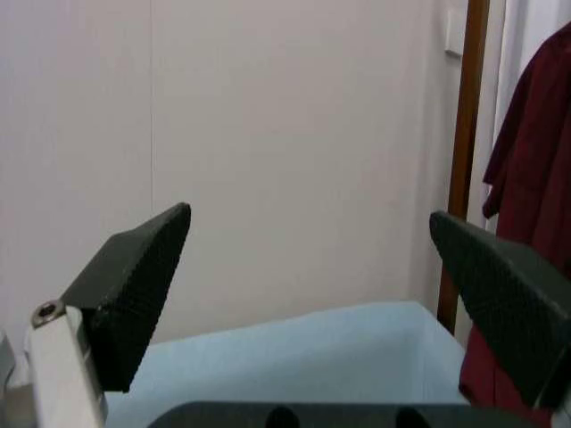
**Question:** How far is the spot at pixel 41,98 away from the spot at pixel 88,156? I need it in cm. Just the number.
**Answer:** 9.0

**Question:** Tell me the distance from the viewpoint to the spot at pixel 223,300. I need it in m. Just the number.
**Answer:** 0.614

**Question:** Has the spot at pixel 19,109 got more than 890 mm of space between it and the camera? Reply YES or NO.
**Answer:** NO

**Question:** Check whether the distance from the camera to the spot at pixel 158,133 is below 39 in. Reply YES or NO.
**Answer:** YES

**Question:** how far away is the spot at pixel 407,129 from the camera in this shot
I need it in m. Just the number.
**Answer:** 0.816

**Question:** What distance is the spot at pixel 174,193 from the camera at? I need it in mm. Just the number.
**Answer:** 557

